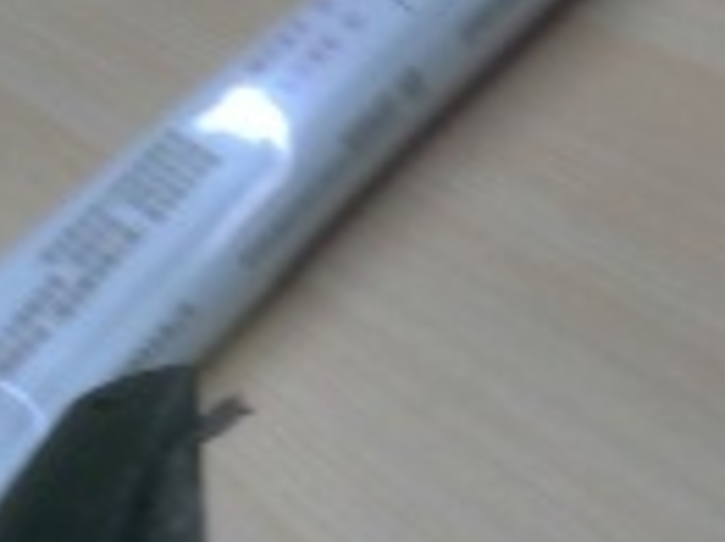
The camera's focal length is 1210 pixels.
Q: Need depth of the point at (x=711, y=251) from the camera.
A: roughly 193 millimeters
Q: Could you estimate how far the point at (x=484, y=268) is from the camera?
A: roughly 199 millimeters
Q: How far from the camera would you say the point at (x=522, y=8) is?
A: roughly 220 millimeters
Q: Depth of the point at (x=8, y=456) from the viewer?
A: roughly 173 millimeters
Q: how far away is the point at (x=8, y=456) from the point at (x=484, y=268)
A: roughly 80 millimeters
